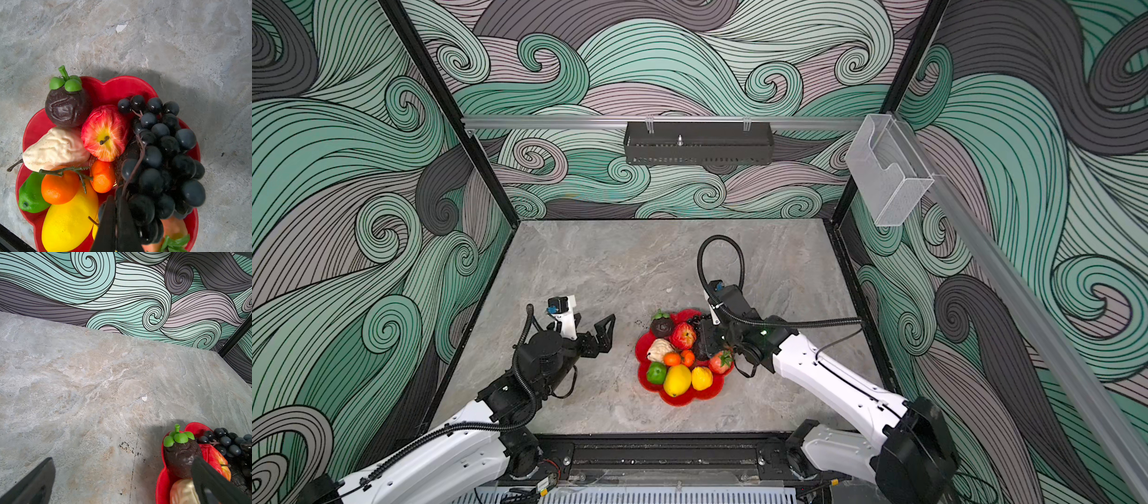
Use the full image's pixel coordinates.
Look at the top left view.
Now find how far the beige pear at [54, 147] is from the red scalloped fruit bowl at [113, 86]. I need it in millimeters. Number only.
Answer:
110
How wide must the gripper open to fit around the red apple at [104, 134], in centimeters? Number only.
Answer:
5.8
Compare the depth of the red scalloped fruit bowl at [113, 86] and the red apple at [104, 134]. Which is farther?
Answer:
red scalloped fruit bowl
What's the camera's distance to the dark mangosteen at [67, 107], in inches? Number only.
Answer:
7.0
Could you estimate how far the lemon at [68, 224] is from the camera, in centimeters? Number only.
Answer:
17.7
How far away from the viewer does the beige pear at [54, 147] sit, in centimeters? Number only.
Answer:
19.1
